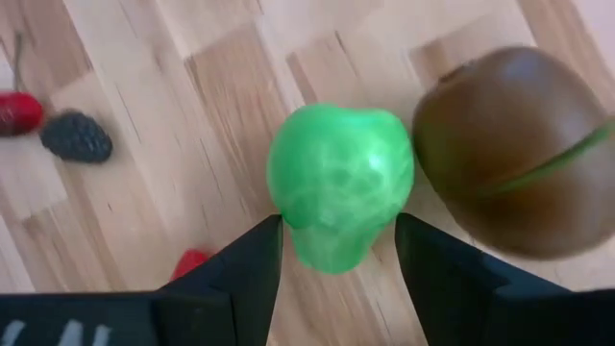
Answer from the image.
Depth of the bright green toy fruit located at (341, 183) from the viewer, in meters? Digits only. 0.100
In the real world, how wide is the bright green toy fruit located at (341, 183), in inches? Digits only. 2.0
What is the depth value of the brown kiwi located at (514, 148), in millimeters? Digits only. 81
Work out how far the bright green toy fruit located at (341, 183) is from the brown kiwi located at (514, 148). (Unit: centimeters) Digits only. 4.8
